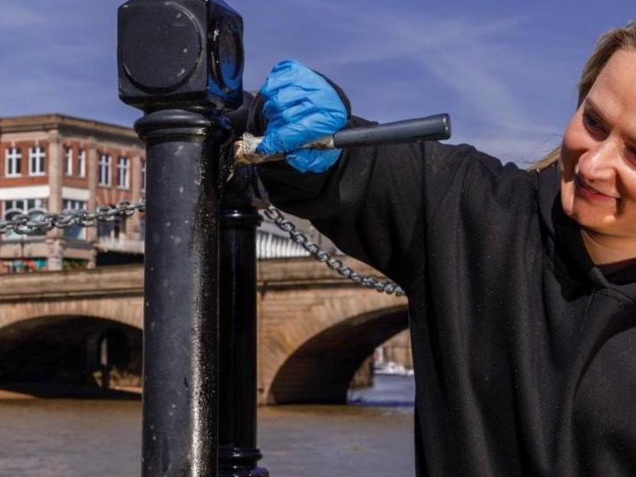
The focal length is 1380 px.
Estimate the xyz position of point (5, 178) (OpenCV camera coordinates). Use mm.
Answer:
(-13044, -2529, 56971)

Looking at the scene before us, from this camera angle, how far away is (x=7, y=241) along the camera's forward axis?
180ft

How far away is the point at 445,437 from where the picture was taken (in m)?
2.07

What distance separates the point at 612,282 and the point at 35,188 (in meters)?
55.6

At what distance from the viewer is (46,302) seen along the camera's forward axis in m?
42.2

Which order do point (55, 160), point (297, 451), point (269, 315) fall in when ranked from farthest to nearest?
point (55, 160) > point (269, 315) > point (297, 451)

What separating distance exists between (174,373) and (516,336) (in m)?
0.52

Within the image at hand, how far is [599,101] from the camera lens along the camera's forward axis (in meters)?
2.05

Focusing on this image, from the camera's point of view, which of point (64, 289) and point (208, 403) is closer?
point (208, 403)

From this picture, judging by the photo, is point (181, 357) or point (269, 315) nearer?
point (181, 357)

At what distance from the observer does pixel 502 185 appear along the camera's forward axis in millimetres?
2184

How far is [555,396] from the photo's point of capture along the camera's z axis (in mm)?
1985

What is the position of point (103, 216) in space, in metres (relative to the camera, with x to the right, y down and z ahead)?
(-0.62, -0.06, 3.93)

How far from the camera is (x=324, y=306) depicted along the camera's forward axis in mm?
37820

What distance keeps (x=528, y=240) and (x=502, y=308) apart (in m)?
0.12

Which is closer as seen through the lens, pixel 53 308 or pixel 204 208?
pixel 204 208

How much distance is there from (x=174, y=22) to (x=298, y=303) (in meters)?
36.2

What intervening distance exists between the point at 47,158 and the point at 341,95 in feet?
181

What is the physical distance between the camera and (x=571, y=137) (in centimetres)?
208

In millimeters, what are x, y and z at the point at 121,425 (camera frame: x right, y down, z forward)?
(-4385, 4176, 30552)

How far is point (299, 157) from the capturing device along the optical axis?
79.5 inches

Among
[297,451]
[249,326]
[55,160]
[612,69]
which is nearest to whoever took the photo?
[612,69]

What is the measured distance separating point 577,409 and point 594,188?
1.03 ft
